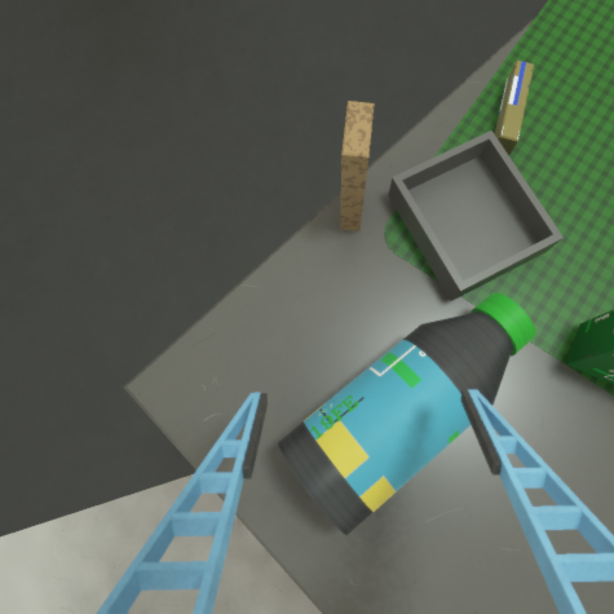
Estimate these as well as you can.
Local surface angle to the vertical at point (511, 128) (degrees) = 90
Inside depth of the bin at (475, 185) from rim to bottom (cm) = 1.8
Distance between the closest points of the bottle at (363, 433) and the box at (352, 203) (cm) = 6.7
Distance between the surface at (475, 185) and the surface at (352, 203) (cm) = 8.4
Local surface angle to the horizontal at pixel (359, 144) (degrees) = 0
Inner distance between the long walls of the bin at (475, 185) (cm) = 5.6
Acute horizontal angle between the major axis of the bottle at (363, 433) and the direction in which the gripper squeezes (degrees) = 38
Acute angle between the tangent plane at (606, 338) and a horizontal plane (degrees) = 90
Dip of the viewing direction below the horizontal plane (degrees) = 76
